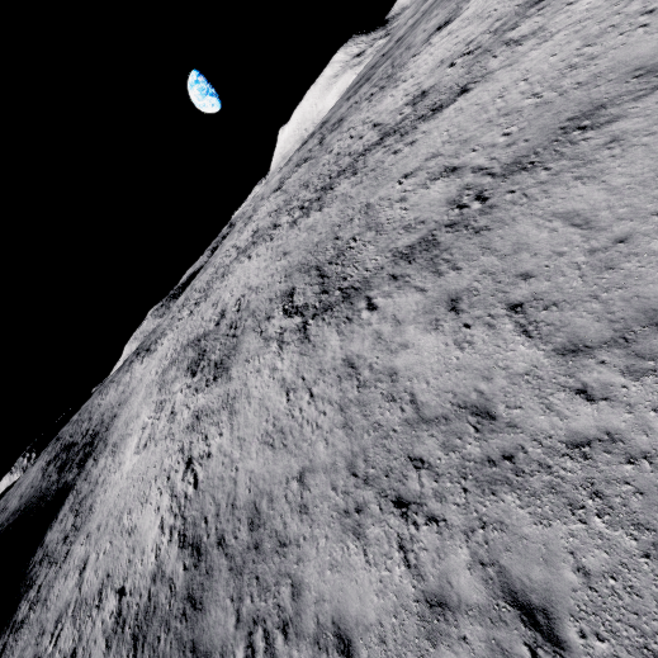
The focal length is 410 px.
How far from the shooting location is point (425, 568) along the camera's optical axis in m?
8.34

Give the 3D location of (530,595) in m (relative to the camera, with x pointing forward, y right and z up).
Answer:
(6.79, 3.39, -4.47)

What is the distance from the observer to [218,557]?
13674mm

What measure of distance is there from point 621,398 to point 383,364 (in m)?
6.93

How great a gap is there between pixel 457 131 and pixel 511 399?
15.9 meters

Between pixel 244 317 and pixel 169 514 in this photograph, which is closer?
pixel 169 514

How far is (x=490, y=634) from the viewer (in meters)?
6.88

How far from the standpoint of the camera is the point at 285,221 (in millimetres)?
39772

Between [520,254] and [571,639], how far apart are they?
906cm

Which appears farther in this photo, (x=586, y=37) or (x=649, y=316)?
(x=586, y=37)

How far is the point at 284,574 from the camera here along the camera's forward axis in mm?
11032

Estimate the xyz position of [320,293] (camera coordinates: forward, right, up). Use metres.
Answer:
(20.97, -0.45, 1.85)

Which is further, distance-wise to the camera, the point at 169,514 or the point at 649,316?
the point at 169,514

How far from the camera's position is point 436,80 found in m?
27.8

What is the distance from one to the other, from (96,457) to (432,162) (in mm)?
44915

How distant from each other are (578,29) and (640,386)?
16.9 m

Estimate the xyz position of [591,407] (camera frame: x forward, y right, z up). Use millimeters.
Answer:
(7804, 5118, -1526)

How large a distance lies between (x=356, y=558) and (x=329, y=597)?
3.58ft

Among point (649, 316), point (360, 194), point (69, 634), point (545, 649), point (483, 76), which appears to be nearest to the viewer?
point (545, 649)

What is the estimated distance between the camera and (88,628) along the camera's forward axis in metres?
17.8

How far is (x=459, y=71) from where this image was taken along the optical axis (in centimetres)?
2497

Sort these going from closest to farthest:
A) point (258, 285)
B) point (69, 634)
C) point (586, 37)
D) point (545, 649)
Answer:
point (545, 649)
point (586, 37)
point (69, 634)
point (258, 285)

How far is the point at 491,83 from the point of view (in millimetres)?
20165
